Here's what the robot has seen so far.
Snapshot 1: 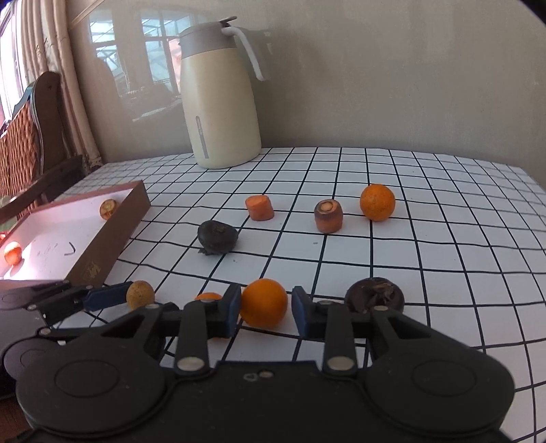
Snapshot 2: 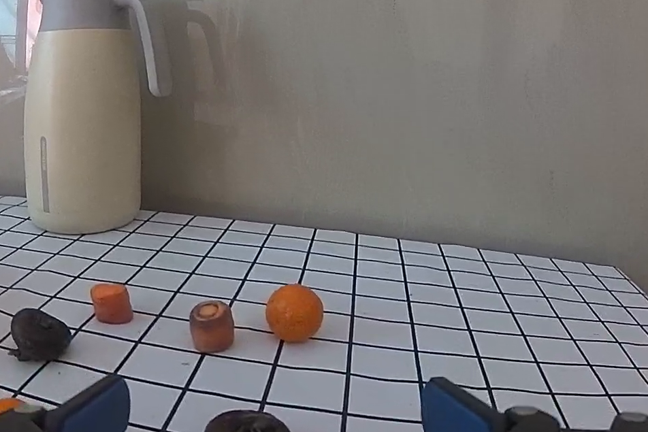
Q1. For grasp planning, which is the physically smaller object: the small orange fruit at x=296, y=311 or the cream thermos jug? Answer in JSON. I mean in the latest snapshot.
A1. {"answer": "small orange fruit"}

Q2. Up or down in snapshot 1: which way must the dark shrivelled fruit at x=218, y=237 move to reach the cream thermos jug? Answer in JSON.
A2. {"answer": "up"}

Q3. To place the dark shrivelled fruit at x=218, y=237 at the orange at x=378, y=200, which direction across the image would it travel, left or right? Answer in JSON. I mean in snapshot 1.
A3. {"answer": "right"}

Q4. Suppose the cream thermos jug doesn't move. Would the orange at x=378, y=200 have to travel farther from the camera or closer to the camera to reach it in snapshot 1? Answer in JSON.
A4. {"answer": "farther"}

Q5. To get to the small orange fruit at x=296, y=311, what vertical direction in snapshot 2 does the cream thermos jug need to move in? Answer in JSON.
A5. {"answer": "down"}

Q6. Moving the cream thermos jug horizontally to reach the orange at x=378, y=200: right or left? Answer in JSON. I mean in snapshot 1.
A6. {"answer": "right"}

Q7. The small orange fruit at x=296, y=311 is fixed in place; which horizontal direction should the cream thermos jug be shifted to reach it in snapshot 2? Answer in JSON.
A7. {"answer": "right"}

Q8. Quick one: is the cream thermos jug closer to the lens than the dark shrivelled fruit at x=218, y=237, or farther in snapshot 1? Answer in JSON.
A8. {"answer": "farther"}

